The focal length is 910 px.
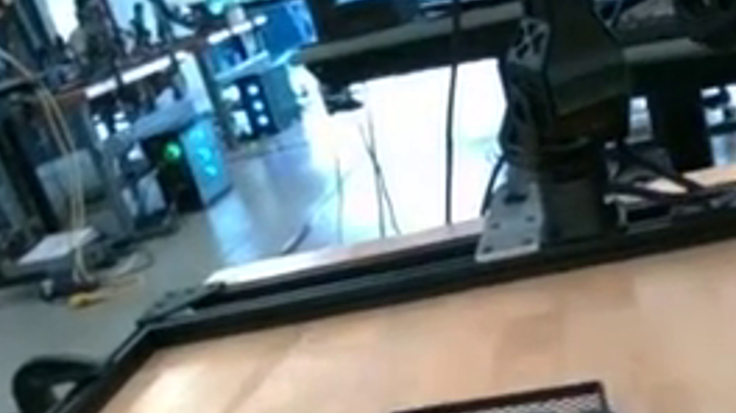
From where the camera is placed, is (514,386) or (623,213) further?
(623,213)

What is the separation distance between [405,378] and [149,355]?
0.261 m

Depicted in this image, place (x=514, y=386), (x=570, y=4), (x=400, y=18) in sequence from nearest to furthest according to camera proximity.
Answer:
(x=514, y=386) → (x=570, y=4) → (x=400, y=18)

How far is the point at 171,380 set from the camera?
0.678m

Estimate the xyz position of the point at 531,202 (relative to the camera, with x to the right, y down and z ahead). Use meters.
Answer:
(0.137, -0.003, 0.748)

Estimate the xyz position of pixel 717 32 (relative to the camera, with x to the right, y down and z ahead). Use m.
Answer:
(0.166, -0.083, 0.419)

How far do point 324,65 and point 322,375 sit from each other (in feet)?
2.589

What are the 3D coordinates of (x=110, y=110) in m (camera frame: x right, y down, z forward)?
(-1.260, -0.465, 4.713)

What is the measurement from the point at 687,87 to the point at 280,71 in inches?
178.45

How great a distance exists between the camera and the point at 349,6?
133.9 cm

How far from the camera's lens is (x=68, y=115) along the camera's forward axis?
4389 millimetres

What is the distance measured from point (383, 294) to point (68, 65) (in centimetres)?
424.4

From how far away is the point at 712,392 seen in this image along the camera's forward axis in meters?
0.443

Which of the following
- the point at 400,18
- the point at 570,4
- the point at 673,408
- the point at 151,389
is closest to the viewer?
the point at 673,408

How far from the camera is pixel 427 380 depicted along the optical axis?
55.1 cm

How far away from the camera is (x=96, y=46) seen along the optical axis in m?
4.791

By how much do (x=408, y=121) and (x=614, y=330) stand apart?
3.220ft

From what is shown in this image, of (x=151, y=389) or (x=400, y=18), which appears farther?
(x=400, y=18)

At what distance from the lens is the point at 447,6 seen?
4.128ft

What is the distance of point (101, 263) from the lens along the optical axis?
4.179m

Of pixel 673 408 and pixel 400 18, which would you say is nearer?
pixel 673 408

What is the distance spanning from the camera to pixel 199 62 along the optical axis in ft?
16.935

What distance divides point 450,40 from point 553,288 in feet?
2.098
